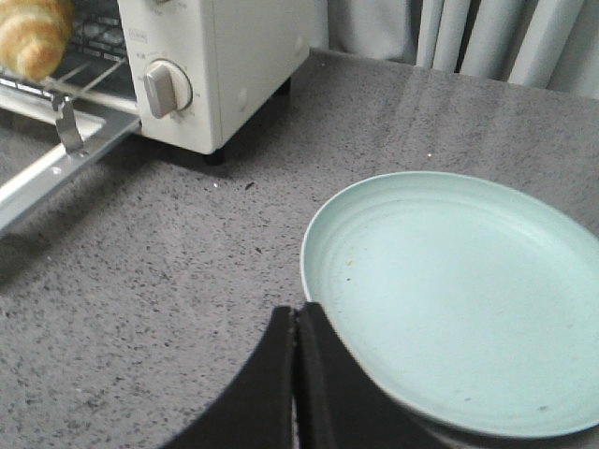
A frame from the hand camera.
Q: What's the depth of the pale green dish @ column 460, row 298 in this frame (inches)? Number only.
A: 11.6
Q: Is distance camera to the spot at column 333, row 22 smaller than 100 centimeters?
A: yes
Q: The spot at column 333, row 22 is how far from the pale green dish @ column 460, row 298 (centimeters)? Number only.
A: 45.0
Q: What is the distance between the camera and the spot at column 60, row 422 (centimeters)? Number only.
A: 22.9
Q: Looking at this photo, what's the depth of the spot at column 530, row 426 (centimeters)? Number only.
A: 23.2
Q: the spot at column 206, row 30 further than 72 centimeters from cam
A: no
